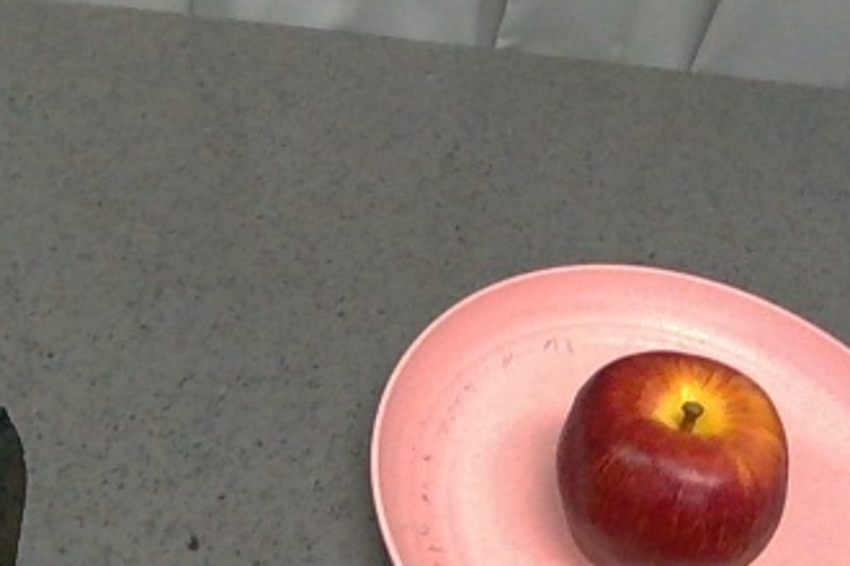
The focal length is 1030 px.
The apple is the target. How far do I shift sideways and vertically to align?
Right: 9.5 cm and down: 15.6 cm

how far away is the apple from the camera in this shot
33.1 cm

